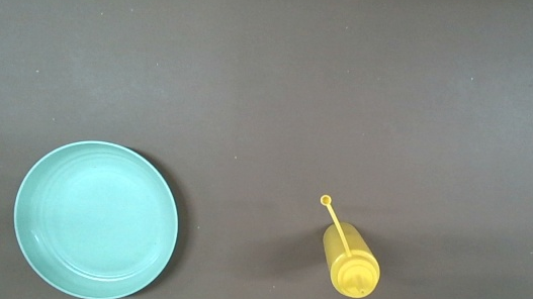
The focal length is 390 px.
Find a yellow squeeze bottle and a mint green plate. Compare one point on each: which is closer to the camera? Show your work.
Yellow squeeze bottle: at (353, 266), depth: about 36.6 cm
Mint green plate: at (97, 211), depth: about 49.6 cm
Depths: 36.6 < 49.6
Answer: yellow squeeze bottle
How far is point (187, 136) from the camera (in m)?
0.49
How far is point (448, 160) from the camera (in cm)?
50.4
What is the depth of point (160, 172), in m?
0.50
